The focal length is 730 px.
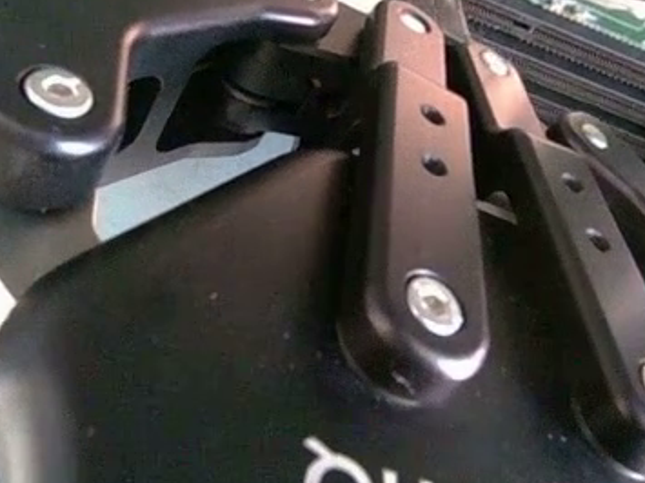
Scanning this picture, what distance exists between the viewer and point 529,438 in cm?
6.5

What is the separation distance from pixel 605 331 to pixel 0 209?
59 millimetres

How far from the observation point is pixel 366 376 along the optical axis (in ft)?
0.204

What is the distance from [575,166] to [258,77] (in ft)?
0.148

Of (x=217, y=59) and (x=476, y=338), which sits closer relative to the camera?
(x=476, y=338)

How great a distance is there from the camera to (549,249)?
3.16 inches

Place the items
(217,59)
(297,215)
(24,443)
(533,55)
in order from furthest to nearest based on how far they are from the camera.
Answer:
1. (533,55)
2. (217,59)
3. (297,215)
4. (24,443)

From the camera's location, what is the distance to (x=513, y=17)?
15.4 cm

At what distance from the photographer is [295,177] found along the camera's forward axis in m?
0.078

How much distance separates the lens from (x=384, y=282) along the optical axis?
0.064 m

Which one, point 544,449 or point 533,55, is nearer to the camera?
point 544,449

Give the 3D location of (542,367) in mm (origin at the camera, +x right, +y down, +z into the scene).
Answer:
(22, 12, 72)

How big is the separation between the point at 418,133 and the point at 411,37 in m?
0.026

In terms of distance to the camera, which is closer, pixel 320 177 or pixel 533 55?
pixel 320 177

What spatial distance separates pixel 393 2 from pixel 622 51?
0.076m

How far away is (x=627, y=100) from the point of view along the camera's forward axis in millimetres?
167

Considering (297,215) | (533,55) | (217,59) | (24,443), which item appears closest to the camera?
(24,443)

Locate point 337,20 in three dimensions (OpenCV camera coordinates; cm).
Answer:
(0.2, -3.3, 10.6)

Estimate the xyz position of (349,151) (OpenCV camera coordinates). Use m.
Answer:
(0.003, -0.011, 0.089)

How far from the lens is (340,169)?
0.271ft

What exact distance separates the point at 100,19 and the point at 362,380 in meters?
0.049

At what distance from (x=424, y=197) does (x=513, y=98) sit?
4.0cm

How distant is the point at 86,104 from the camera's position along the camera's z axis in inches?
2.73
